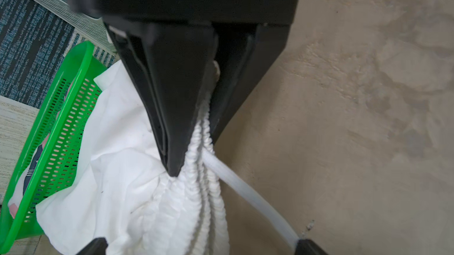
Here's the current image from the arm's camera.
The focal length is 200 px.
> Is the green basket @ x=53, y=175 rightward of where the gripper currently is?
no
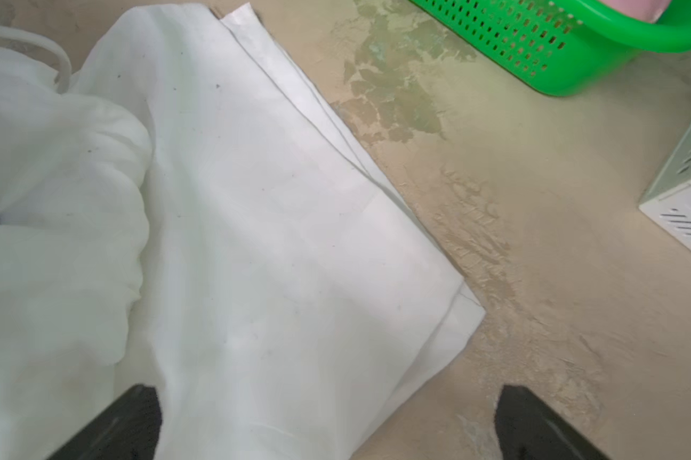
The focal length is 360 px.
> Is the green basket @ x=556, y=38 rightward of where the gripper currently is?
yes
